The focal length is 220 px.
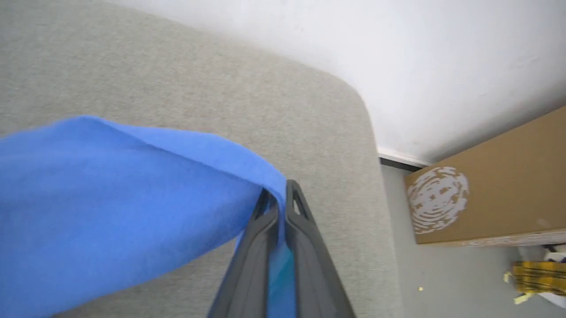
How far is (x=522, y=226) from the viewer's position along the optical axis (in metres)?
0.454

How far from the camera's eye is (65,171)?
14.7cm

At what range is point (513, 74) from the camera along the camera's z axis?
413 millimetres

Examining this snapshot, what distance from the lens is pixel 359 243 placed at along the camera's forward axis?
0.794 ft

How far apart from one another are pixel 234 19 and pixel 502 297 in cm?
118.4

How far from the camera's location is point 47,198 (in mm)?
140

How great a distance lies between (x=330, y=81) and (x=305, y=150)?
159mm

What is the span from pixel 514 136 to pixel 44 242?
0.792 meters

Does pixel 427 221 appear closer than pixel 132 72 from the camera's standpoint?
No

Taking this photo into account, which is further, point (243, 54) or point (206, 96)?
point (243, 54)

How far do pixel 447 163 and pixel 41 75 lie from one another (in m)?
0.857

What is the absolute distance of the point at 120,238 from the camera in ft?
0.469

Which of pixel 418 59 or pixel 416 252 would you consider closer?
pixel 418 59

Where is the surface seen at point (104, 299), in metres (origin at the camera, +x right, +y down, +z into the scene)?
(-0.124, 0.100, 0.148)

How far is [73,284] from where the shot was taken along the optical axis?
0.133m

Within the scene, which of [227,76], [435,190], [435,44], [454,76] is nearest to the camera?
[227,76]

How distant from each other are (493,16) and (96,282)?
1.911 feet

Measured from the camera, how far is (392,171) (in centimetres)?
78.5

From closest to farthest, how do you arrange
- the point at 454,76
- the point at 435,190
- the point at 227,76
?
the point at 227,76
the point at 454,76
the point at 435,190

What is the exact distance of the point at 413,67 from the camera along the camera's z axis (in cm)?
42.3

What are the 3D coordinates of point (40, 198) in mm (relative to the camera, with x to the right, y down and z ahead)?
(-159, 27, 138)

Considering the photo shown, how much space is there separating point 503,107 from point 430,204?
0.328 metres

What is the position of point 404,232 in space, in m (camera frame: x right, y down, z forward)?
(0.402, 0.241, 0.698)
